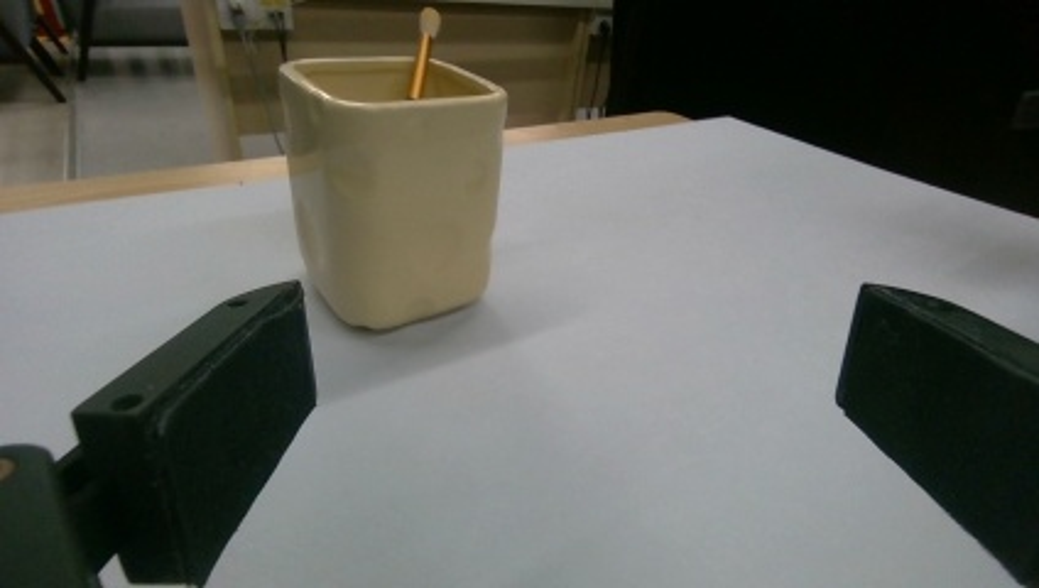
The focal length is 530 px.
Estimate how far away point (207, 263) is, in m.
0.298
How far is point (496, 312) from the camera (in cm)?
28.8
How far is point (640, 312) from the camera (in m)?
0.301
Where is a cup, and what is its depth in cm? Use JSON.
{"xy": [395, 158], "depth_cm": 20.9}
